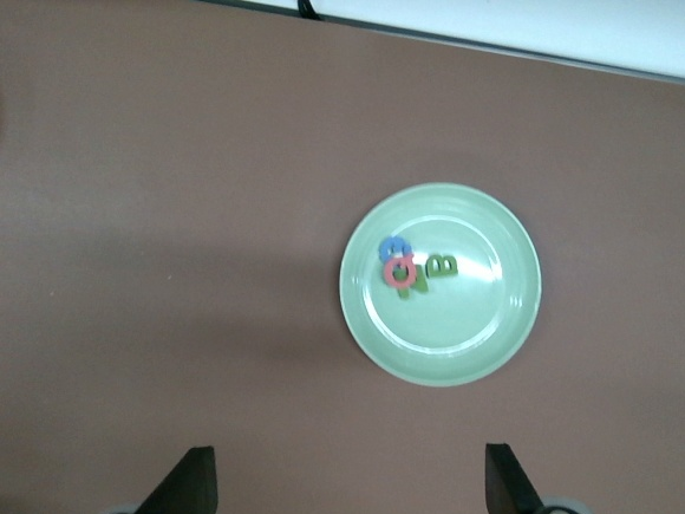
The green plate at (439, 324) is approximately 197 mm in width.
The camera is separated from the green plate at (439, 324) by 468 mm.
